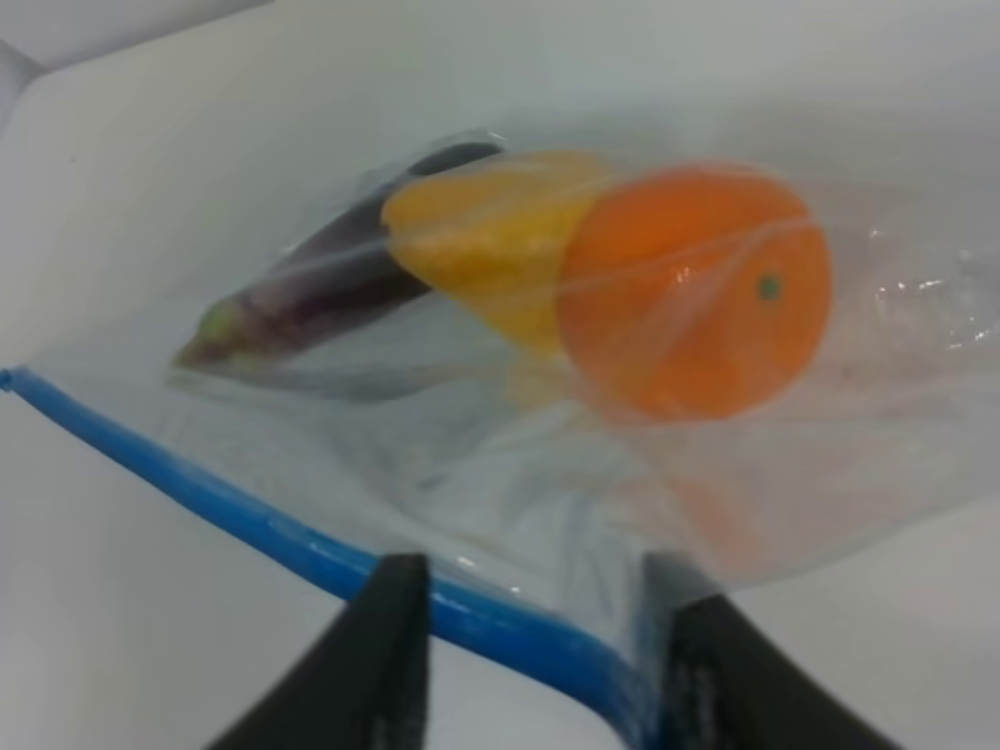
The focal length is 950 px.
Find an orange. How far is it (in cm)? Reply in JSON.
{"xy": [696, 289], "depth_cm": 30.9}
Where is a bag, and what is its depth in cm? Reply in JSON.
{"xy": [557, 371], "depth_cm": 34.1}
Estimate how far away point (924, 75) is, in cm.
29.8
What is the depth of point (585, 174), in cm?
36.7
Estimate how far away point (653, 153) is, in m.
0.356
